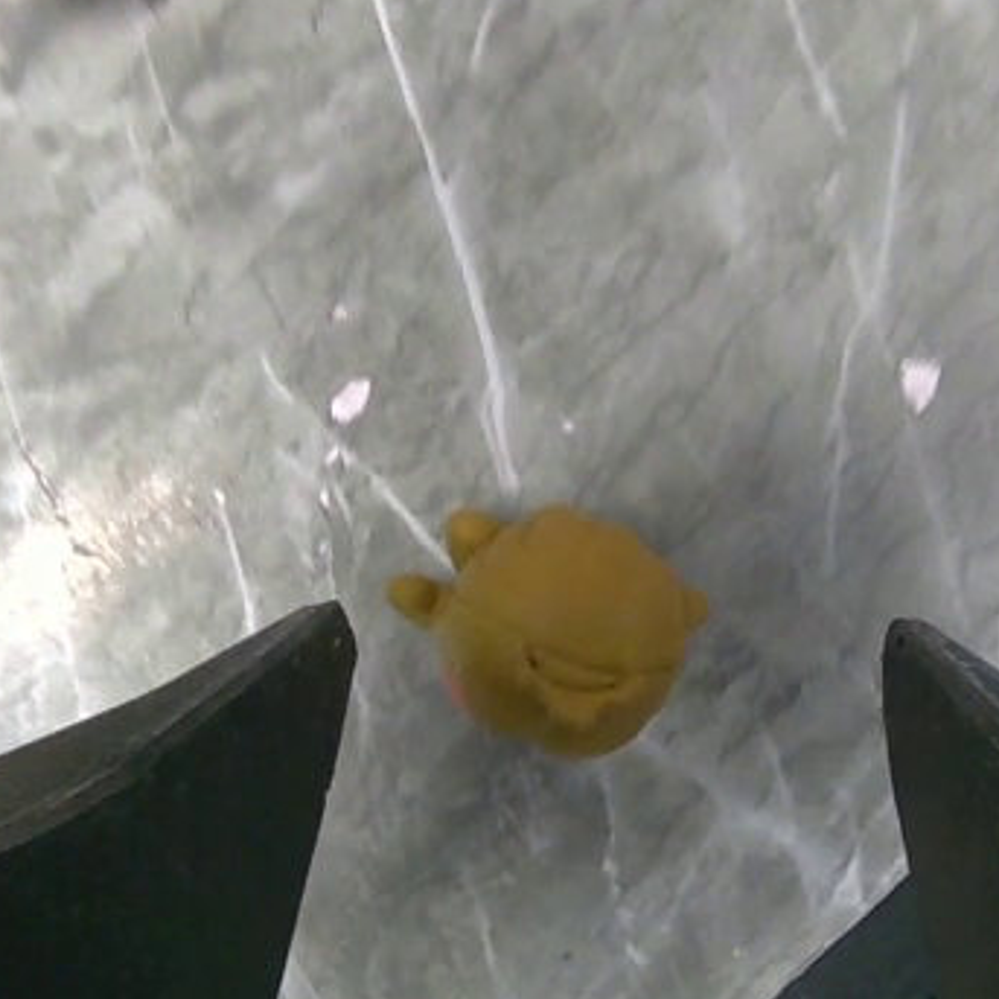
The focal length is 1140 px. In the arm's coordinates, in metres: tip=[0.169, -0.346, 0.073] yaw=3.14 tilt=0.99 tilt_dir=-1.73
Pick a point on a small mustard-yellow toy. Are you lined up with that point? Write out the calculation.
Small mustard-yellow toy: pixel (560, 630)
Where the gripper would land if it went straight down: (603, 639)
Gap right in the image ≈ -0.005 m
Gap up in the image ≈ 0.001 m
Image right, in the arm's axes = (cos(yaw), sin(yaw)) = (cos(3.14), sin(3.14)) = (-1.000, 0.002)
Image up, in the arm's axes = (-sin(yaw), cos(yaw)) = (-0.002, -1.000)
Move = gap right × image right + gap up × image up = -0.005 × (-1.000, 0.002) + 0.001 × (-0.002, -1.000) = (0.005, -0.001) m
Goal = tip + move = (0.169, -0.346) + (0.005, -0.001) = (0.174, -0.347) m
Distance to move = √(0.005² + (-0.001)²) = 0.005 m
Lined up (within 0.02 m)? 0.005 < 0.02, so yes
